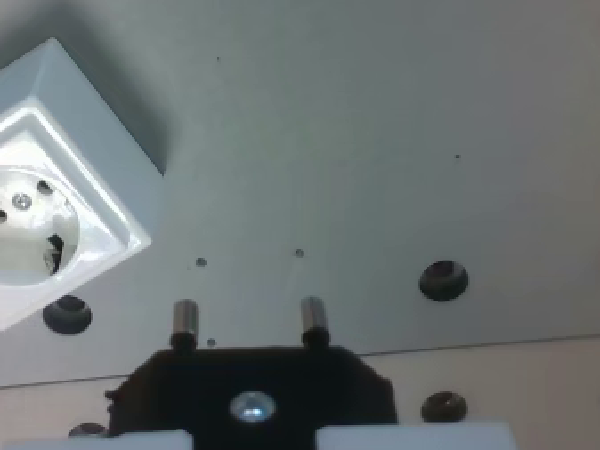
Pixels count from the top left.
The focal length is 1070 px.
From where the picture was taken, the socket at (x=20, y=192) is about 33 cm away.
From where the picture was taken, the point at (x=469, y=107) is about 36 cm away.
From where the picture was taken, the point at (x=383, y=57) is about 35 cm away.
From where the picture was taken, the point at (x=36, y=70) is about 32 cm away.
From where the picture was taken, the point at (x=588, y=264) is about 40 cm away.
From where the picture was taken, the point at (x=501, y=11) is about 35 cm away.
